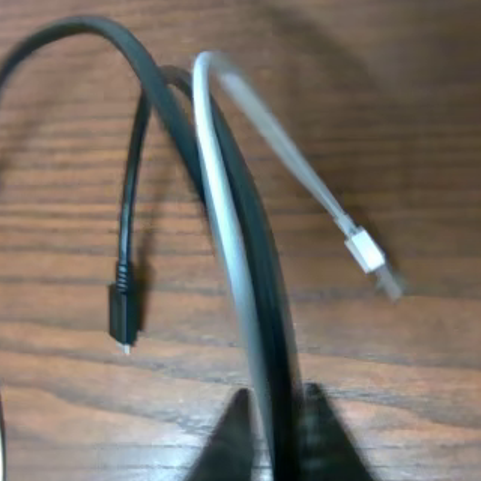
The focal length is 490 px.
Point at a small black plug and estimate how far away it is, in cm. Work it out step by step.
Pixel: (124, 290)
Edge pixels: (124, 262), (124, 352)
Size in pixels = 352 - 262 = 90 px
Actual size ≈ 3.4 cm
Depth = focal length * actual size / size in pixels = 490 * 3.4 / 90 = 18.5 cm
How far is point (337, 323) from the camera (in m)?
0.177
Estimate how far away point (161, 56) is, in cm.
18.8
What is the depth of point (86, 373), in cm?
18.6
